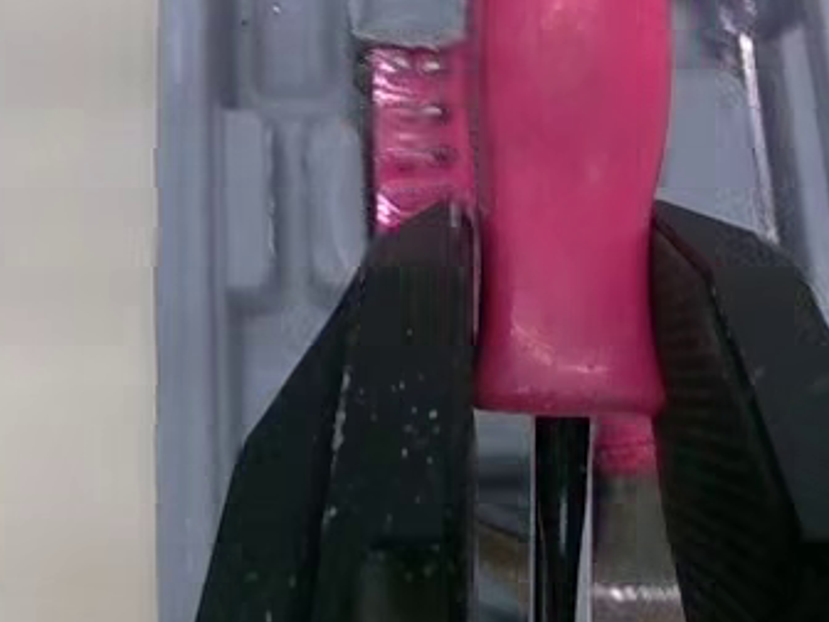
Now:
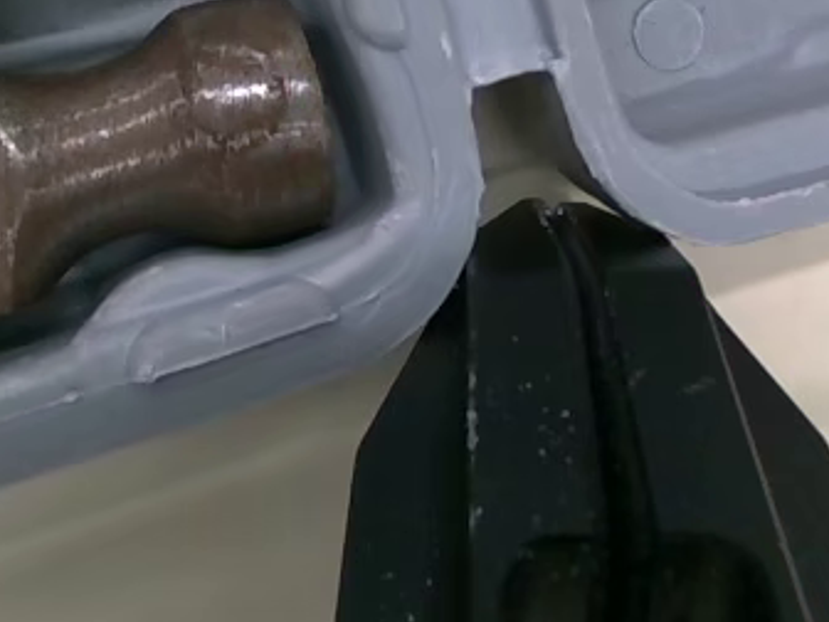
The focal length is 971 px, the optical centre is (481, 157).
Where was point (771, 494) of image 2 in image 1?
on the gripper
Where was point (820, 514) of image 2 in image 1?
on the gripper
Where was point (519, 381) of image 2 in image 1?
on the gripper
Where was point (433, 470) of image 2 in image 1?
on the gripper
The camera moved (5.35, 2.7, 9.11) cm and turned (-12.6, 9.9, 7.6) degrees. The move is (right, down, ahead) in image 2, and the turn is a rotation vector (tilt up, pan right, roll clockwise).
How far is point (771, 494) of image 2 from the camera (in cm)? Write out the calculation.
Same point in image 1: it moves with the camera, so can't triangulate
Depth ≈ 6.2 cm
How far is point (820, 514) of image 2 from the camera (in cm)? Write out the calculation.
Same point in image 1: it moves with the camera, so can't triangulate
Depth ≈ 6.1 cm
